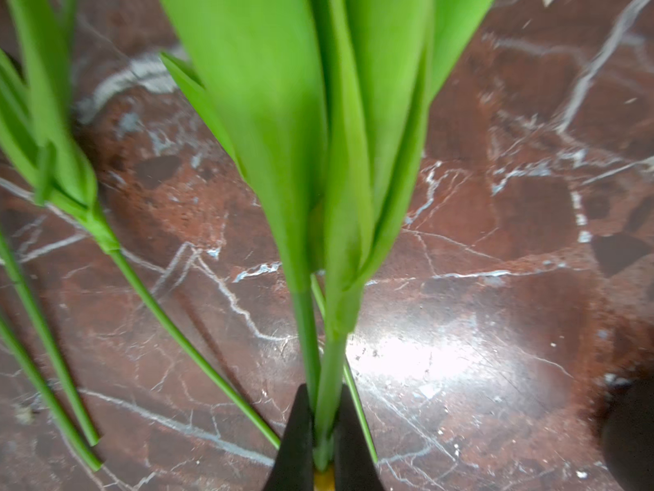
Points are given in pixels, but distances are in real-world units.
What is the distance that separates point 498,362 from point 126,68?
259 mm

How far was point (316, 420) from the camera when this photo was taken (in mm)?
80

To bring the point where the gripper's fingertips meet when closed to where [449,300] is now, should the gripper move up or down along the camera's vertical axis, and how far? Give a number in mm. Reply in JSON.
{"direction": "up", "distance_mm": 21}

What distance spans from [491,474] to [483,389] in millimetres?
68

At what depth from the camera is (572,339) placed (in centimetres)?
16.4

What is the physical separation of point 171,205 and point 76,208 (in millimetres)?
42

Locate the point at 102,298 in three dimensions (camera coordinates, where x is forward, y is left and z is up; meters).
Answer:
(0.174, 0.142, -0.031)

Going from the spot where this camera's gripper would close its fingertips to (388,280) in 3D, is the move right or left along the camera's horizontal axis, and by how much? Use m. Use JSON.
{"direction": "right", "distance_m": 0.036}

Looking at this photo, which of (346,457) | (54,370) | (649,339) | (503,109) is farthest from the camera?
(54,370)

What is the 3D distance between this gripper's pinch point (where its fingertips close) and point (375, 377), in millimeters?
93

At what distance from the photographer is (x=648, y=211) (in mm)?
143

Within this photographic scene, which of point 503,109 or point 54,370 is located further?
point 54,370

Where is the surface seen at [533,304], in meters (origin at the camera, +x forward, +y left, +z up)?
(0.159, -0.120, -0.032)

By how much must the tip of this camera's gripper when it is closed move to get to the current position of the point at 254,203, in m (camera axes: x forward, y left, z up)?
(0.059, 0.040, 0.072)

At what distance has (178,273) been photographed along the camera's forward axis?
6.55 inches

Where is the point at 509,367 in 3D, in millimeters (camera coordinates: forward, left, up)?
(170, -113, -70)

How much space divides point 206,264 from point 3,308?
14.3 centimetres

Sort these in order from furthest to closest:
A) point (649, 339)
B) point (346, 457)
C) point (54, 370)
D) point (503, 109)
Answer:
point (54, 370), point (649, 339), point (503, 109), point (346, 457)

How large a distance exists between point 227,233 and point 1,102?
0.389ft

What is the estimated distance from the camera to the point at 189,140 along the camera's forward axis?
0.146 m

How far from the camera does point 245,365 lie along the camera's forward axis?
0.180 m

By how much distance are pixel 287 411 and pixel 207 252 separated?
0.372 ft

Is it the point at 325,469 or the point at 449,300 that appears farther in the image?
the point at 449,300

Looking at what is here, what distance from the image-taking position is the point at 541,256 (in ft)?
0.498

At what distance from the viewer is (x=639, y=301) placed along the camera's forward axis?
155mm

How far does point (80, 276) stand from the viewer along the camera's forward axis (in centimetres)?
17.1

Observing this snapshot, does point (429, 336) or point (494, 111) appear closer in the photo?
point (494, 111)
